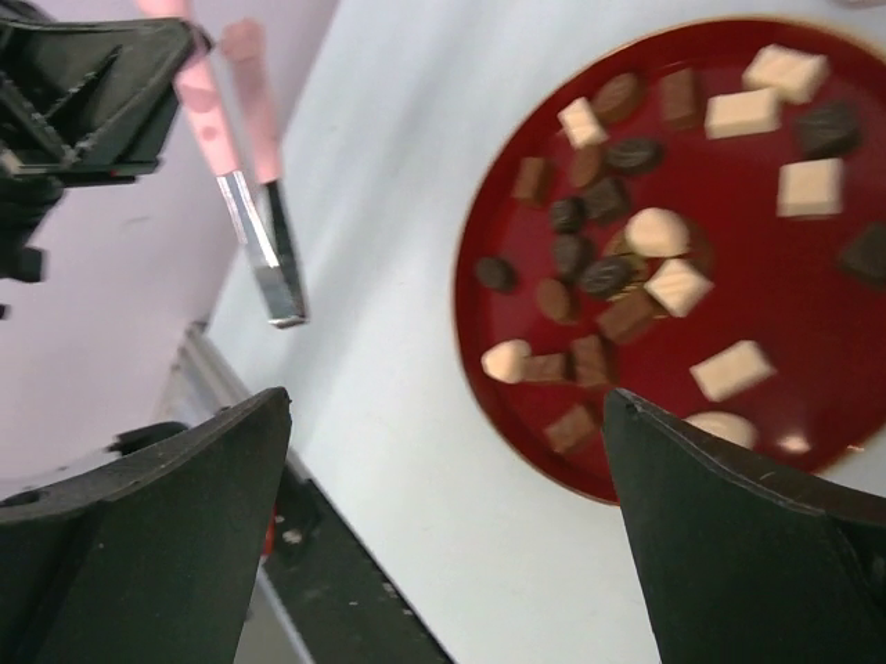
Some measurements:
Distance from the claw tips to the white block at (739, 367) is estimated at 8.3 in.
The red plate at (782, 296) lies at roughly 11.6 in from the camera.
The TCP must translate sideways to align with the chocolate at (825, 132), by 7.9 in right.
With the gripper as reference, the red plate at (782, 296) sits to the right.
